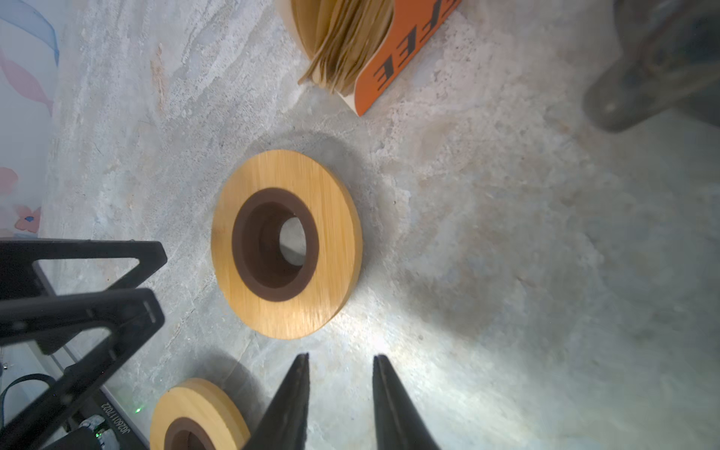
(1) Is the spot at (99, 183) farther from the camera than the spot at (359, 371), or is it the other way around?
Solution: spot at (99, 183)
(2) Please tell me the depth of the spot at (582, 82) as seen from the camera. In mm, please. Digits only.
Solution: 108
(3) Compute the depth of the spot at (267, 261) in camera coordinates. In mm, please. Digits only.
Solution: 163
